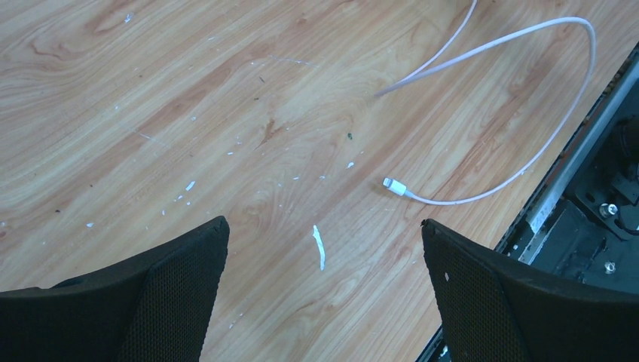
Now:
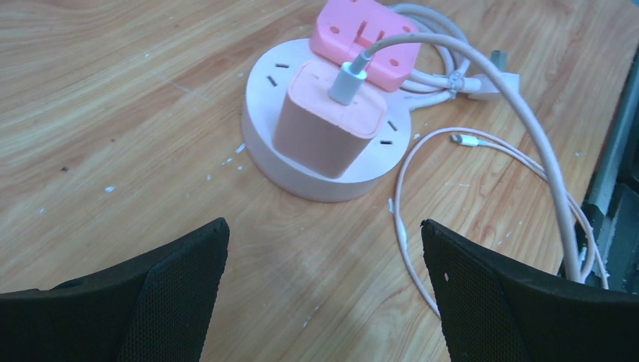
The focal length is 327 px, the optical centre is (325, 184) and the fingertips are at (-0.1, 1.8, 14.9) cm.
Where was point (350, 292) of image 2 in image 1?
[269, 302]
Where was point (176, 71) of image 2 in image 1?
[140, 120]
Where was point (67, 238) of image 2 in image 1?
[62, 263]
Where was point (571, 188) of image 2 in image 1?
[505, 207]
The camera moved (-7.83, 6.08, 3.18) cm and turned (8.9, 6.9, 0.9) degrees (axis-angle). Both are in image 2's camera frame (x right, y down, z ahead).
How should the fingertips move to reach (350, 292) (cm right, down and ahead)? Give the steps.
Same point in image 1: (269, 302)
Lens distortion: small
Without the rotation = (269, 302) rotated by (-8.9, -6.9, -0.9) degrees = (224, 369)
Parallax in x = 224 - 350 = -126 px
Pixels from centre = 224 - 325 = -101 px
Depth = (focal length * move right - pixels from centre * move ahead) / parallax = (327 * (-7.83) - (-101) * 3.18) / (-126) = (-2560.41 - (-321.18)) / (-126) = -2239.23 / (-126) = 17.8 cm
Right of the camera = (x - centre x) * depth / focal length = (350 - 325) * 17.8 / 327 = 1.4 cm
Down from the camera = (y - centre y) * depth / focal length = (292 - 184) * 17.8 / 327 = 5.9 cm
Offset = (right, down, depth) - fingertips = (1.4, 5.9, 17.8) - (-0.1, 1.8, 14.9) = (1.5, 4.1, 2.9) cm
Would closing now pinch that exact spot? no
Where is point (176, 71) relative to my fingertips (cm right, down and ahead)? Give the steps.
Same point in image 1: (140, 120)
Lens distortion: small
Without the rotation = (140, 120) rotated by (-8.9, -6.9, -0.9) degrees = (87, 172)
Parallax in y = 172 - 71 = 101 px
Pixels from centre = 172 - 184 = -12 px
Depth = (focal length * move down - pixels from centre * move ahead) / parallax = (327 * 6.08 - (-12) * 3.18) / 101 = (1988.16 - (-38.16)) / 101 = 2026.32 / 101 = 20.1 cm
Right of the camera = (x - centre x) * depth / focal length = (176 - 325) * 20.1 / 327 = -9.2 cm
Down from the camera = (y - centre y) * depth / focal length = (71 - 184) * 20.1 / 327 = -6.9 cm
Offset = (right, down, depth) - fingertips = (-9.2, -6.9, 20.1) - (-0.1, 1.8, 14.9) = (-9.1, -8.7, 5.2) cm
Would closing now pinch that exact spot? no
